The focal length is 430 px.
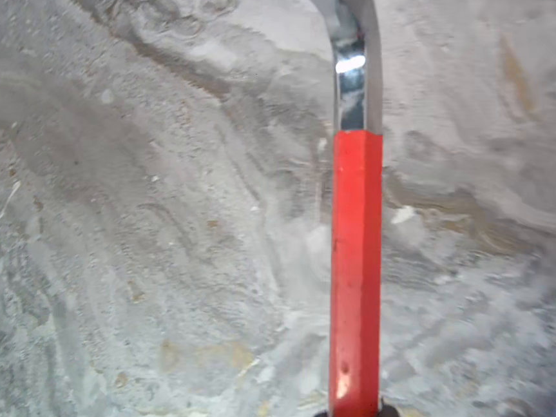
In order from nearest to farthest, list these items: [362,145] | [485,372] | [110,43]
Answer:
[362,145]
[485,372]
[110,43]

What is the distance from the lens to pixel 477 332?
209mm

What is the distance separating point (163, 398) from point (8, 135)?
0.693ft

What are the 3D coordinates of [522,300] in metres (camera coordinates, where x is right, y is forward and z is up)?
(0.124, 0.204, -0.044)

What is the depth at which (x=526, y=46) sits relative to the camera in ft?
0.723

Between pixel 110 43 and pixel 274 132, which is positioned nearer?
pixel 274 132

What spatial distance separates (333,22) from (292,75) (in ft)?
0.628

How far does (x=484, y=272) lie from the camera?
0.212 meters

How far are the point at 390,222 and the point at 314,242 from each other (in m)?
0.045

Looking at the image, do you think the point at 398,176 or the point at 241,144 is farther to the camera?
the point at 241,144

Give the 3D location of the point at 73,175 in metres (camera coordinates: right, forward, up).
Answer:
(-0.134, 0.315, 0.022)

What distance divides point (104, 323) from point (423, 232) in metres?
0.200

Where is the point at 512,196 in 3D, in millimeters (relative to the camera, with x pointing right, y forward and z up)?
(124, 212, 6)

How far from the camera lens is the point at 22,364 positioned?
304 millimetres

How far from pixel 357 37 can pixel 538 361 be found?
0.619ft

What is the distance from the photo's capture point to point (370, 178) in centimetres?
8.8

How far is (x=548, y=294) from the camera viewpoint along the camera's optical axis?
20.0 centimetres

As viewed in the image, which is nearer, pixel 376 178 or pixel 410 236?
pixel 376 178

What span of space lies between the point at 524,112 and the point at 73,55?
0.306 metres

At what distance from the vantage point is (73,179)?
1.031 ft

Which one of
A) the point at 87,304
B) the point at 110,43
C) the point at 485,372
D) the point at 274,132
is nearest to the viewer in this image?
the point at 485,372

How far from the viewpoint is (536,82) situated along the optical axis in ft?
0.708

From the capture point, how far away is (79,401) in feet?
0.934
